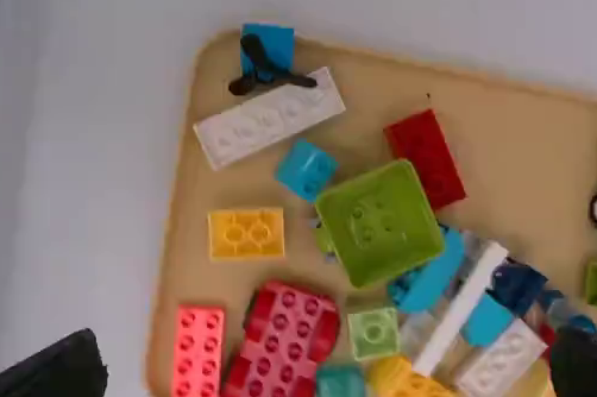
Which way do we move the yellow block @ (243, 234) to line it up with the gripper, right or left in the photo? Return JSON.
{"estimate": "right"}
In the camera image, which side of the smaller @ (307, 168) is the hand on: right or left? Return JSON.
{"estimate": "right"}
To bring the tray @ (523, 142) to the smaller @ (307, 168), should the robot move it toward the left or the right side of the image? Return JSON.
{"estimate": "left"}
